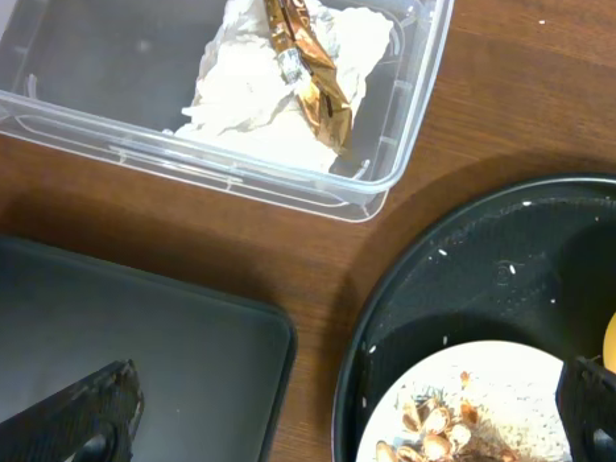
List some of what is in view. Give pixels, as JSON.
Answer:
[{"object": "clear tub", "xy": [194, 168]}]

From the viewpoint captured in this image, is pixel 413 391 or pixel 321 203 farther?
pixel 321 203

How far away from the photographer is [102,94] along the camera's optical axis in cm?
35.0

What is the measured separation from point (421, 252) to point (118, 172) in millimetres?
239

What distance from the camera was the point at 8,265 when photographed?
1.109 ft

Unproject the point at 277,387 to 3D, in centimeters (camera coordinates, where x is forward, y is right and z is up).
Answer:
(30.9, -2.1, -11.1)

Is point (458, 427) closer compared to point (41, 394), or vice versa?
point (458, 427)

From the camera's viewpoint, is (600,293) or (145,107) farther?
(145,107)

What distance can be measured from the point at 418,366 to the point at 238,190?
0.184 metres

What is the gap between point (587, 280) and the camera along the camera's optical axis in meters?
0.298

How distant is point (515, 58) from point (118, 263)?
0.349m

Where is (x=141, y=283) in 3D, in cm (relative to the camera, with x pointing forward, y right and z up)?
(32.8, -12.1, -3.8)

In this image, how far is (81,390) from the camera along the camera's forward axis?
0.081 m

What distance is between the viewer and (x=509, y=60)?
1.084 feet

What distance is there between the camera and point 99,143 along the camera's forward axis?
0.343 metres

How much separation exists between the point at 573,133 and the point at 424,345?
0.204m

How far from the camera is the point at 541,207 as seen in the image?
1.009ft

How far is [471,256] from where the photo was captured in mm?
308
